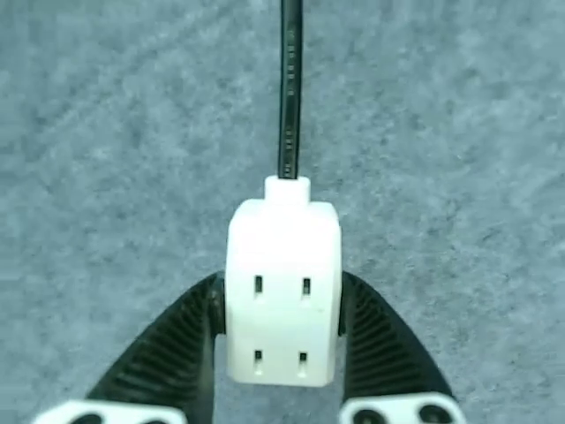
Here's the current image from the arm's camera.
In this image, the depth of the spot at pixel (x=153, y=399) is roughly 3.1in.
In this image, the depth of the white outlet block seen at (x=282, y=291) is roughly 4.4in.
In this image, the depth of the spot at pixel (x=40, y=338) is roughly 6.6in.
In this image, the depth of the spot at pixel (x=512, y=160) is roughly 5.8in.
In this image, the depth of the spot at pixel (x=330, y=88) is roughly 5.5in.
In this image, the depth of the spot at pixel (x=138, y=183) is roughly 5.8in.
